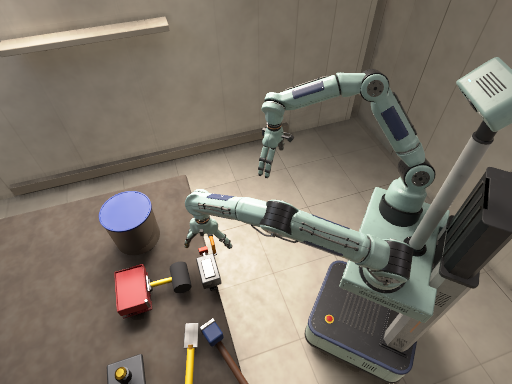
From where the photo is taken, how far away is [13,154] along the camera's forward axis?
2.522m

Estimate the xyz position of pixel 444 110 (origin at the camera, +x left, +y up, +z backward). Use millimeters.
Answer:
(-1296, 560, -2352)

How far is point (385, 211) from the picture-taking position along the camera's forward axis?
1.428 meters

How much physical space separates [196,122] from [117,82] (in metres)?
0.681

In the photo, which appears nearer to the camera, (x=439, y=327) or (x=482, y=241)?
(x=482, y=241)

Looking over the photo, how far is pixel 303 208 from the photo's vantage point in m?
2.668

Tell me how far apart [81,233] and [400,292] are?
4.762ft

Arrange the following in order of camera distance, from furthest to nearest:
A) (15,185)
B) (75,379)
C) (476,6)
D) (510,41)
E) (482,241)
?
(15,185), (476,6), (510,41), (75,379), (482,241)

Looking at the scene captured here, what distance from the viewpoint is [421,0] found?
2304 millimetres

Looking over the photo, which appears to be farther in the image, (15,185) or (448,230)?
(15,185)

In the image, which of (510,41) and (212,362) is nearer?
(212,362)

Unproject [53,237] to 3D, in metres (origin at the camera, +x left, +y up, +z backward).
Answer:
(0.983, -0.221, -1.661)

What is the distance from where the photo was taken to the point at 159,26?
82.20 inches

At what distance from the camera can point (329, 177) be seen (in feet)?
9.449

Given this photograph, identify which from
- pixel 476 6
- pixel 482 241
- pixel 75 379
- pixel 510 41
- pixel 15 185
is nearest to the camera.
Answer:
pixel 482 241

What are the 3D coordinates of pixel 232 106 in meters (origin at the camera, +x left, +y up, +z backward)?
(0.195, 0.709, -2.839)

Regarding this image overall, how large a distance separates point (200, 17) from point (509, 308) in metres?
2.701

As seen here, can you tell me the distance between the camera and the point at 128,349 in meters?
1.317

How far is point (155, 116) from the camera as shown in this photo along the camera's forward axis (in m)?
2.674

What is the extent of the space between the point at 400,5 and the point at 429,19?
0.320m

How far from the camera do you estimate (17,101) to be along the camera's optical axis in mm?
2262

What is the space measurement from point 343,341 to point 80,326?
1.243m

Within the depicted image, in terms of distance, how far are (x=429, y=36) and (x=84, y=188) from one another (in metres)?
2.840
